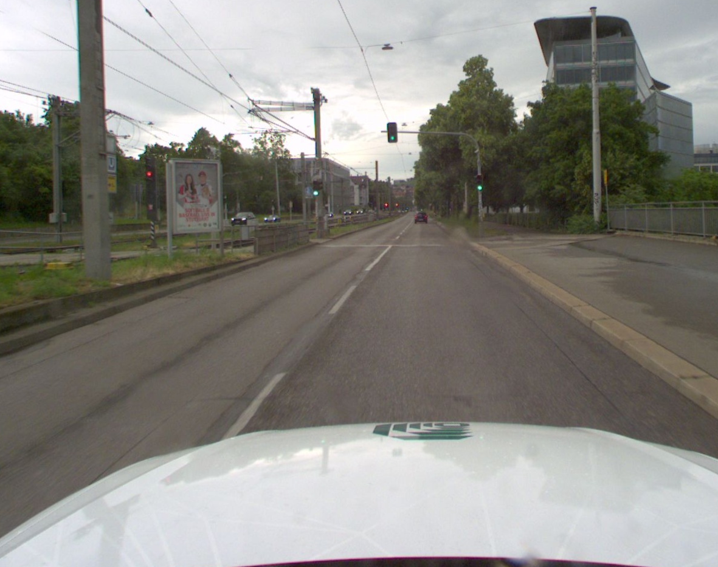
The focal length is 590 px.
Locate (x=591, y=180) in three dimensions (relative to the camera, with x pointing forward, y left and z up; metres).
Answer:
(28.93, -12.02, 5.21)

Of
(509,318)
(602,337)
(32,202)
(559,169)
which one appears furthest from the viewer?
(32,202)

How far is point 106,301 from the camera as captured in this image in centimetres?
979

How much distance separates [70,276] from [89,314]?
204 cm

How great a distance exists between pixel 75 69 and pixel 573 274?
9.65 meters

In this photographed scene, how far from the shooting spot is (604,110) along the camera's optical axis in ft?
101

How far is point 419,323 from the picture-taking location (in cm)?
769

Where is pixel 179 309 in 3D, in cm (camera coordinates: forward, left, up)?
(963, 274, -34)

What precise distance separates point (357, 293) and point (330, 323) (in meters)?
2.53

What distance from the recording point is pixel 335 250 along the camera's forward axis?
22.5m

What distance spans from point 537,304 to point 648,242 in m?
13.1

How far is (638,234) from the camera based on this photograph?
23129mm

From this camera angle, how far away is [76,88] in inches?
400

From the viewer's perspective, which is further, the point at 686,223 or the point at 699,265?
the point at 686,223

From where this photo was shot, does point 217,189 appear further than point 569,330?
Yes

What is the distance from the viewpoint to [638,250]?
16.6 metres

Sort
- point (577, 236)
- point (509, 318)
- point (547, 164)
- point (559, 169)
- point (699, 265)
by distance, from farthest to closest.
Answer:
point (547, 164) → point (559, 169) → point (577, 236) → point (699, 265) → point (509, 318)

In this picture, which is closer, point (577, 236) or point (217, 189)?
point (217, 189)

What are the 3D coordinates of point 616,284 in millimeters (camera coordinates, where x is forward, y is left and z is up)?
(9721, -4384, -21)

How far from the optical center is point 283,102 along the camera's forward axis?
31.1 meters

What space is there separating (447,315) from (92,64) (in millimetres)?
7375

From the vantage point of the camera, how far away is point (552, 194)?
30742 millimetres

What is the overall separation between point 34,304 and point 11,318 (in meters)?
0.53
